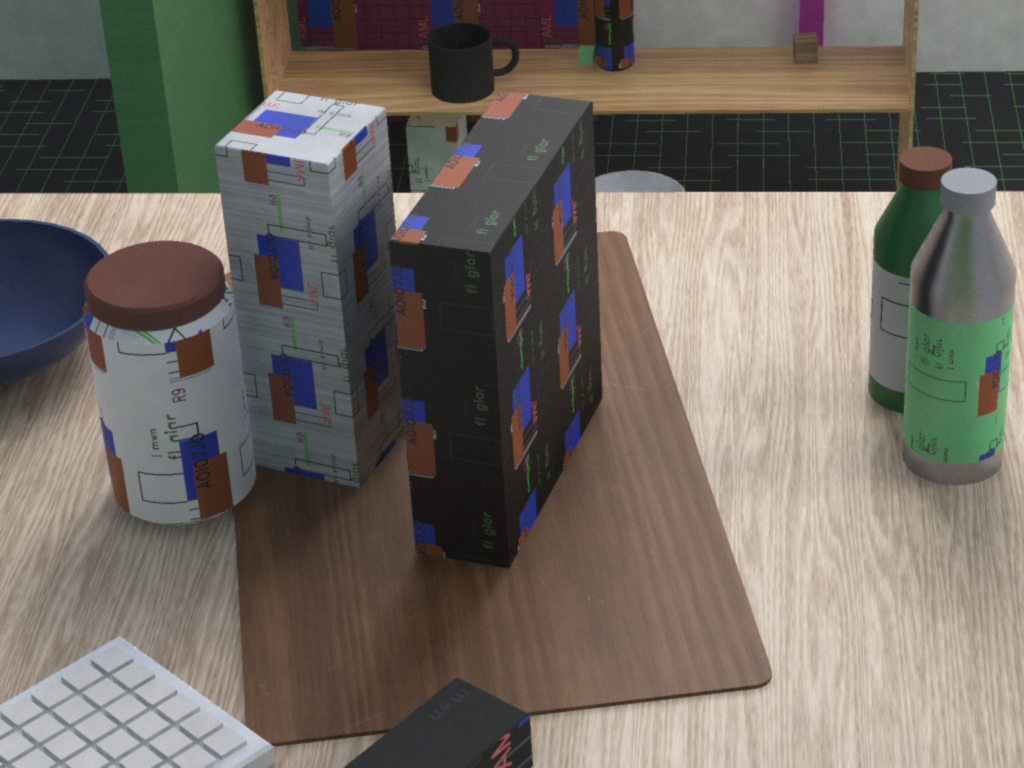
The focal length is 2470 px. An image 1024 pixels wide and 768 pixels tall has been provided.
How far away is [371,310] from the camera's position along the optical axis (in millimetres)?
1413

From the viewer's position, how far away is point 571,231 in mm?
1396

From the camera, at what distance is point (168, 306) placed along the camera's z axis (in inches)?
52.88

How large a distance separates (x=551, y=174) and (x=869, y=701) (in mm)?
329

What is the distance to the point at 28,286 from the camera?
64.53 inches

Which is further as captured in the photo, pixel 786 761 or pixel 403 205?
pixel 403 205

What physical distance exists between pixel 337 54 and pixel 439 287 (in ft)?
7.291

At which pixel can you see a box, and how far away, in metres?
(499,325), 1.294 metres

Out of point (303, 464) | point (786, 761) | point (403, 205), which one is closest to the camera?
point (786, 761)

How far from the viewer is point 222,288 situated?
137.0cm

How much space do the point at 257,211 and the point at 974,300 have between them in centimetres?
39.7

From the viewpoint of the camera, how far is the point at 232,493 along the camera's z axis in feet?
4.662

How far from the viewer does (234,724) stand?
125.7 centimetres

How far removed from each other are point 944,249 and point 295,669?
420 millimetres

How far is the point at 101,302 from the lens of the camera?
1351mm

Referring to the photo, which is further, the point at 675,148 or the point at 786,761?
the point at 675,148

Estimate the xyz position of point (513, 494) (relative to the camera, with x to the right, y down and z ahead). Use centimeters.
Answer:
(0.1, 6.1, 136.0)

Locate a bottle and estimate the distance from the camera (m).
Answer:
(959, 338), 1.369 m

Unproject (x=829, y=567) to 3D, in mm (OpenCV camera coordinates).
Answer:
(175, 101, 1365)
